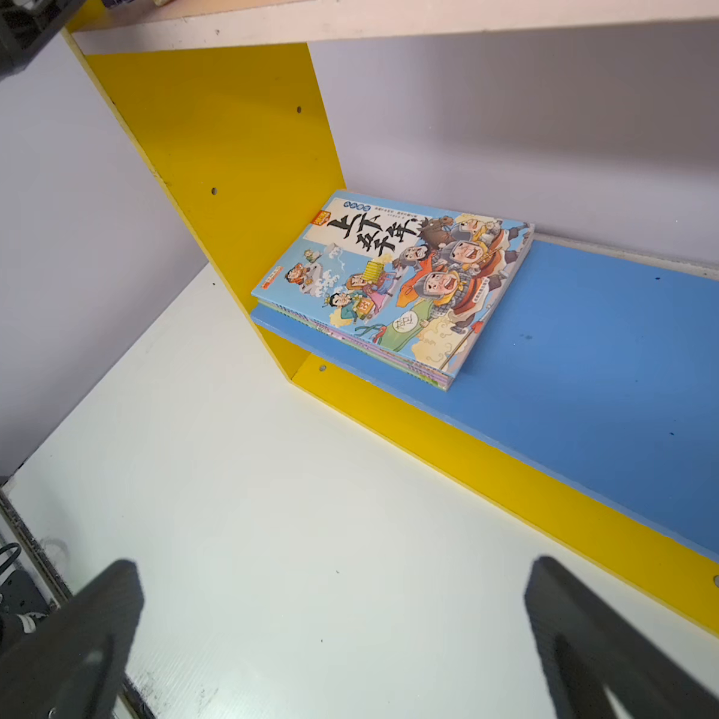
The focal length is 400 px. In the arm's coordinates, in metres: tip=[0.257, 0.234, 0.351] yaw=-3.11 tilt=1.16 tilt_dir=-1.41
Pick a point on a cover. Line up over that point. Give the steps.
Cover: at (393, 275)
Spot straight below the gripper: (432, 669)
Offset right in the picture ≈ 0.017 m (measured in the arm's xy plane; from this camera angle, the point appears left of the landing spot)
Offset up in the picture ≈ 0.282 m
Picture right, in the arm's axes = (cos(yaw), sin(yaw)) = (cos(-3.11), sin(-3.11)) = (-1.000, -0.032)
Picture up, in the arm's axes = (-sin(yaw), cos(yaw)) = (0.032, -1.000)
Move = offset right × picture right + offset up × picture up = 0.017 × (-1.000, -0.032) + 0.282 × (0.032, -1.000) = (-0.008, -0.283) m
Goal = tip + move = (0.257, 0.234) + (-0.008, -0.283) = (0.249, -0.049) m
Length of the move = √((-0.008)² + (-0.283)²) = 0.283 m
Already lined up (within 0.02 m)? 0.283 ≥ 0.02, so no
